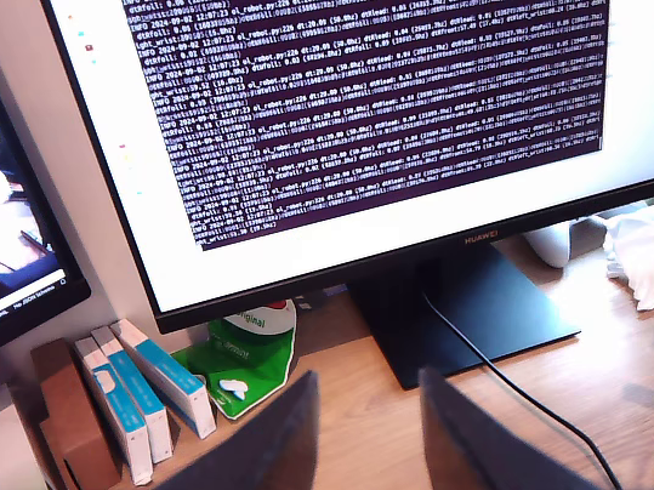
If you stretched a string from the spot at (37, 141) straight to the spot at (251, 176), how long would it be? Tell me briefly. Straight line: 18.4 centimeters.
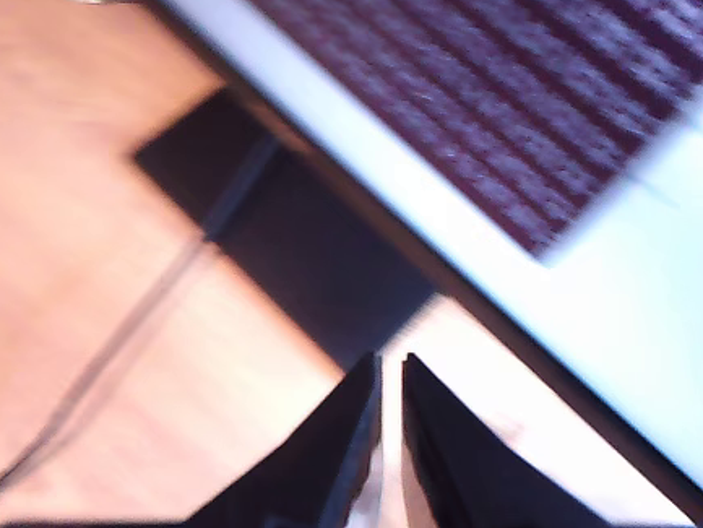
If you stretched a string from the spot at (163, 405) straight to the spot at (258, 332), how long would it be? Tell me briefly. Straight line: 6.0 centimeters.
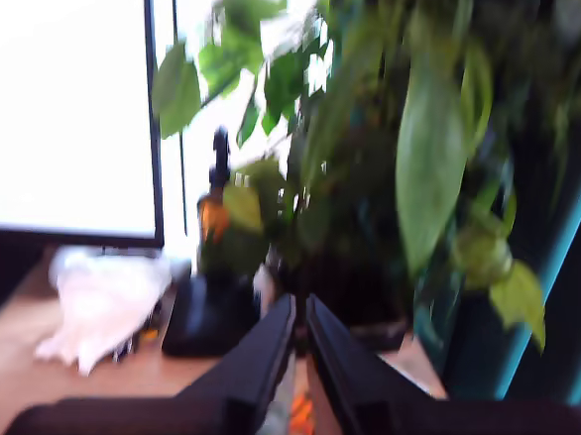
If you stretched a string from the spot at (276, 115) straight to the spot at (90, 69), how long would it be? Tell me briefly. Straight line: 20.6 centimeters.
